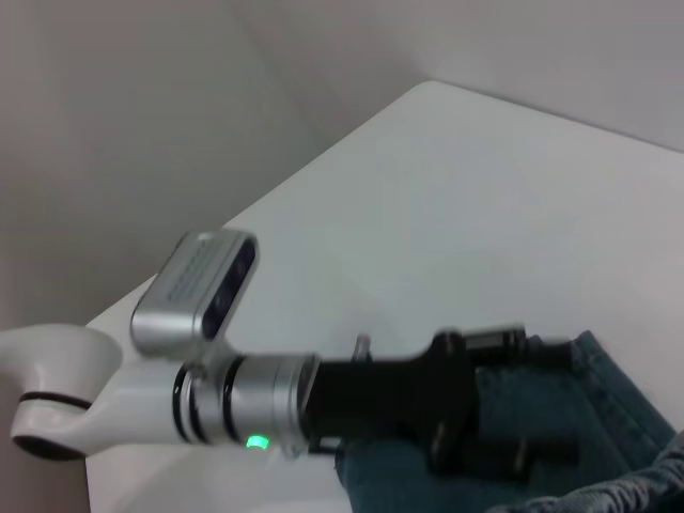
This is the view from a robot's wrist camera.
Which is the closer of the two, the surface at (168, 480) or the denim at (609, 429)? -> the denim at (609, 429)
